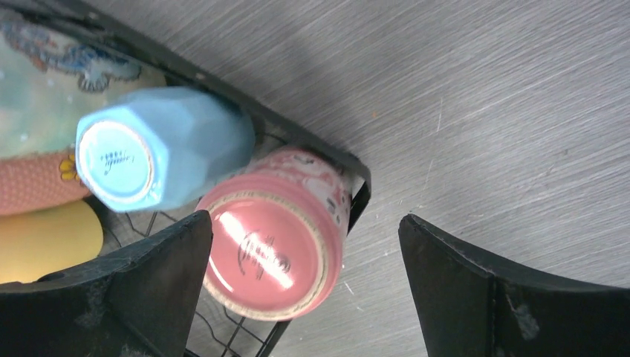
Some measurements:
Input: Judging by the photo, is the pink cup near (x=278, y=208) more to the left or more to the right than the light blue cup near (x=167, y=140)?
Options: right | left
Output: right
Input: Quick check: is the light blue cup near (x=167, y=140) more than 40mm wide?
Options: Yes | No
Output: Yes
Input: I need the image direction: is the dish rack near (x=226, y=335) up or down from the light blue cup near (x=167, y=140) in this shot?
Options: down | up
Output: down
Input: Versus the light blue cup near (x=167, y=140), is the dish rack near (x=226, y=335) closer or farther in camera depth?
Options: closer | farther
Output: farther
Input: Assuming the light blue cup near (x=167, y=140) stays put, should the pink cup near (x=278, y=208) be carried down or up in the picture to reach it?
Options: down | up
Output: up
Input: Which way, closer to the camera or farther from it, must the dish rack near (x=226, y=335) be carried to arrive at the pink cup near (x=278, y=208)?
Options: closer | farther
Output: closer
